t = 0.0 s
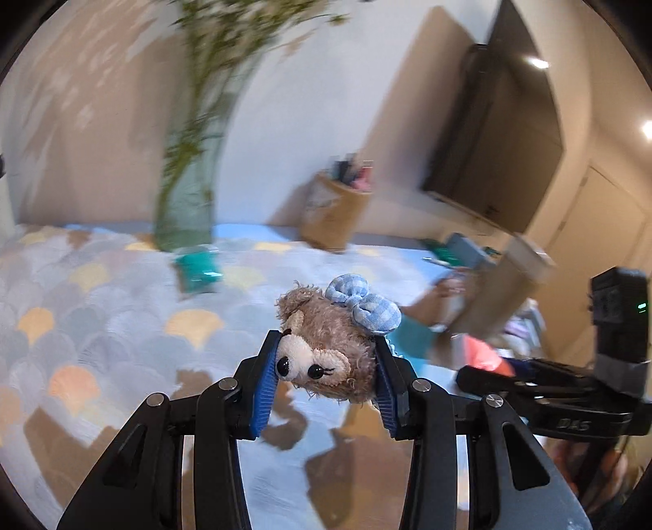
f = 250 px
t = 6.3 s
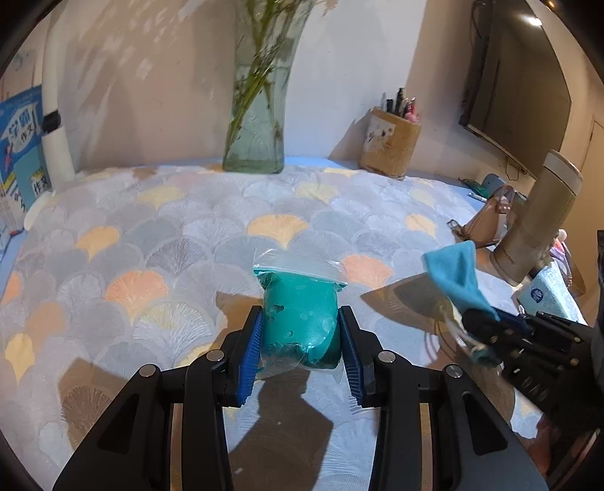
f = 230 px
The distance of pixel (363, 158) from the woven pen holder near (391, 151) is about 6.0 centimetres.
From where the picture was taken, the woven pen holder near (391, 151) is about 34.5 centimetres away.
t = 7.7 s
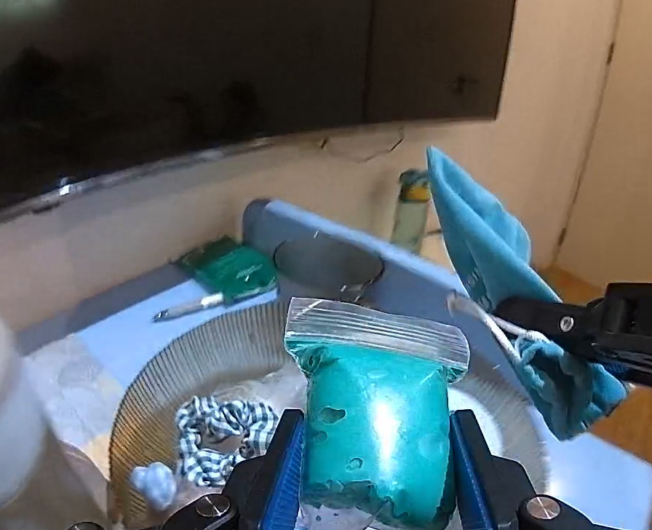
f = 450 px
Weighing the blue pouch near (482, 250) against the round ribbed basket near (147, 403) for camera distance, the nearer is the blue pouch.
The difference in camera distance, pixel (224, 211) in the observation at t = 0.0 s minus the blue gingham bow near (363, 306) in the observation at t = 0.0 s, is 26.1 centimetres.
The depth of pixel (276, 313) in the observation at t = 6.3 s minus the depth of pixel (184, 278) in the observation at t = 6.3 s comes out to -5.7 centimetres.
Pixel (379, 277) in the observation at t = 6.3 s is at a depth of 19.7 centimetres.
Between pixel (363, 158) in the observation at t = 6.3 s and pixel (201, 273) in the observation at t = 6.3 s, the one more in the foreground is pixel (201, 273) in the observation at t = 6.3 s.
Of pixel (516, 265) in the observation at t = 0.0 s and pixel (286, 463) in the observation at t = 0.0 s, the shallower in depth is pixel (286, 463) in the observation at t = 0.0 s.
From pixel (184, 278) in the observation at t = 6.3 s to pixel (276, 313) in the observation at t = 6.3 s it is 9.6 centimetres.
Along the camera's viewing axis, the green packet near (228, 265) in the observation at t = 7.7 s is 52.6 centimetres out.
